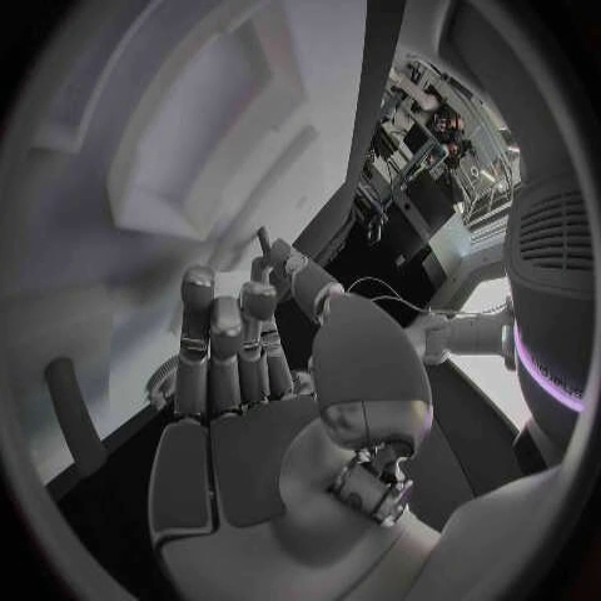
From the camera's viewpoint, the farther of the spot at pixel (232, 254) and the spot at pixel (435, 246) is the spot at pixel (435, 246).
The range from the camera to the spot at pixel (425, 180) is 81.5 cm.
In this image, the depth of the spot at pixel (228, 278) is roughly 16.0 cm.
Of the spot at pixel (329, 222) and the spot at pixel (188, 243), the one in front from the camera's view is the spot at pixel (188, 243).
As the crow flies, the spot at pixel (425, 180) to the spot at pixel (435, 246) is 293.2 cm.
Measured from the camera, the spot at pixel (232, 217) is 10.1 cm away.
